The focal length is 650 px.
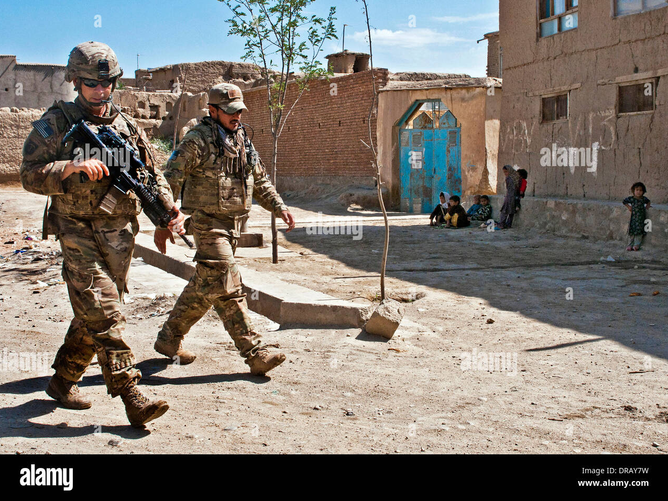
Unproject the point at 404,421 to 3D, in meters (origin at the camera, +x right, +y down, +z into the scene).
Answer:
(0.35, 0.84, 3.18)

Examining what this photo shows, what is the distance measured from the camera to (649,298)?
235 inches

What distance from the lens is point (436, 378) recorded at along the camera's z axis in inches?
154

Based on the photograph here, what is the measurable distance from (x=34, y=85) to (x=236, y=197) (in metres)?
15.2

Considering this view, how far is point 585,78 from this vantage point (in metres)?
10.9

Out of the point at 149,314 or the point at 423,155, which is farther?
the point at 423,155

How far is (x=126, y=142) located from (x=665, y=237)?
773cm

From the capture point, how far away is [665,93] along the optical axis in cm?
931

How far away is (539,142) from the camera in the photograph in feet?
40.0

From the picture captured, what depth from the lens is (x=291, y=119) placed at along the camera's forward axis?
21.2 m

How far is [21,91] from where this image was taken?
1666 cm

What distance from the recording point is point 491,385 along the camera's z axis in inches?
148

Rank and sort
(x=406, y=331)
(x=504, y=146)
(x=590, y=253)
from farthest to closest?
(x=504, y=146) > (x=590, y=253) > (x=406, y=331)

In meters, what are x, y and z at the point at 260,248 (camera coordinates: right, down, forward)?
(-1.10, -0.03, 9.74)

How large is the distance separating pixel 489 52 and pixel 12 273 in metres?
27.5

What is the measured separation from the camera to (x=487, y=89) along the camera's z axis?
52.0ft

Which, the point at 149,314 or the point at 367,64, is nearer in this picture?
the point at 149,314

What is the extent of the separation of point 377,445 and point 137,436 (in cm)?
107

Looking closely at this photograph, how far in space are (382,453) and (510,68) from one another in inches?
457

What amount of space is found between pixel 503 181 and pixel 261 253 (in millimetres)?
6666

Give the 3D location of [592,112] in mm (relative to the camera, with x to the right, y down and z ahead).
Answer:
(4289, -2288, 10717)
